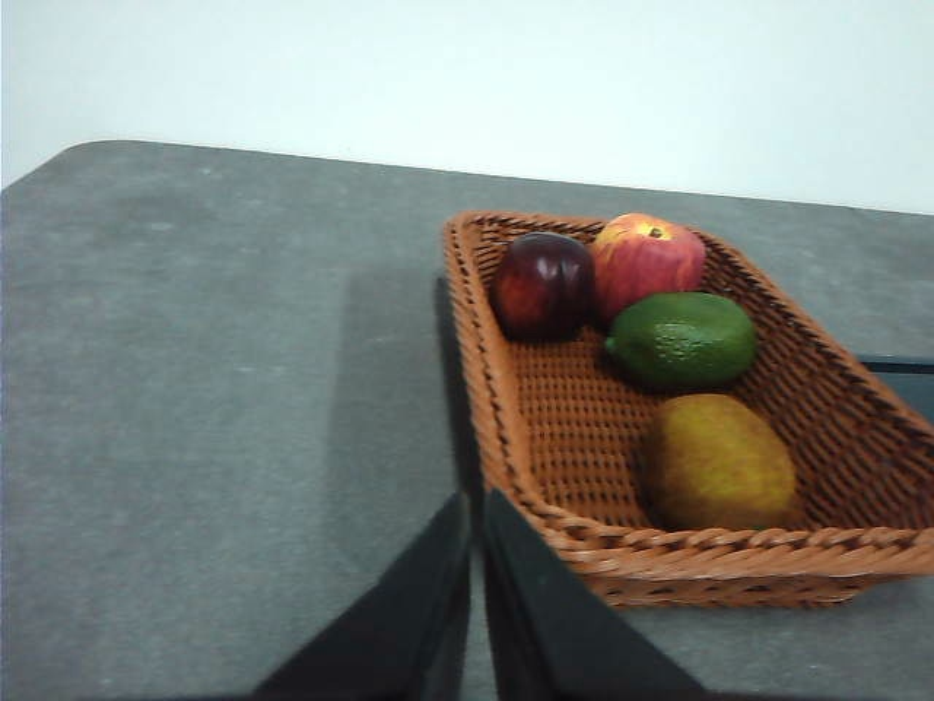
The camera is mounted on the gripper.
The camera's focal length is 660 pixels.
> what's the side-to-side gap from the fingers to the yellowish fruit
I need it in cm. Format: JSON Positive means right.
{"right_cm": 9.4}
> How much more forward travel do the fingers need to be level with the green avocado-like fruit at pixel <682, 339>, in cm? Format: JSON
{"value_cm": 22.1}
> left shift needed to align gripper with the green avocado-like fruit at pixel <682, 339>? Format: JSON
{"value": false}
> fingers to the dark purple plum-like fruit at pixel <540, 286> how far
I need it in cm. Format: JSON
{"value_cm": 26.2}
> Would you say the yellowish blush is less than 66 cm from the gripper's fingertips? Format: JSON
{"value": true}
